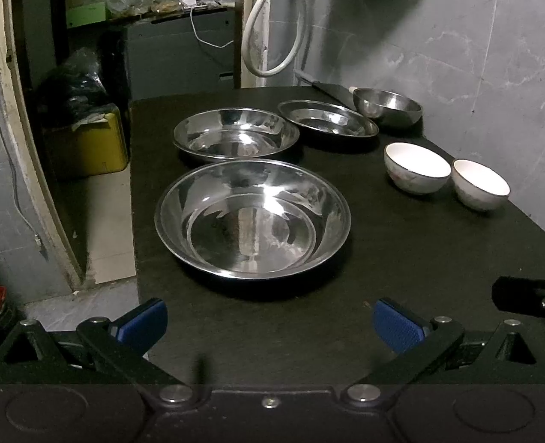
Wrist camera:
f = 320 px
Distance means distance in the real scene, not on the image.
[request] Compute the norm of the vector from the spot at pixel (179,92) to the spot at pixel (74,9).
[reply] 103.4 cm
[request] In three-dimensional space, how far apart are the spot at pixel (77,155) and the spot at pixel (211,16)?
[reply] 107.5 cm
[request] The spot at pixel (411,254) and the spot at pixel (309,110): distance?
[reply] 32.8 cm
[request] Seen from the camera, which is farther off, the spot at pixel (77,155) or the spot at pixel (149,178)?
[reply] the spot at pixel (77,155)
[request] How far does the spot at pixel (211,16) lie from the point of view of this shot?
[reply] 104.3 cm
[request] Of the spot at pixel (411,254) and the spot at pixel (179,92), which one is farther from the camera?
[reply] the spot at pixel (179,92)
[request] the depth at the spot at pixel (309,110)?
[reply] 51.9 cm
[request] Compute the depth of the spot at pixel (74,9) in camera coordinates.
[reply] 126.4 cm
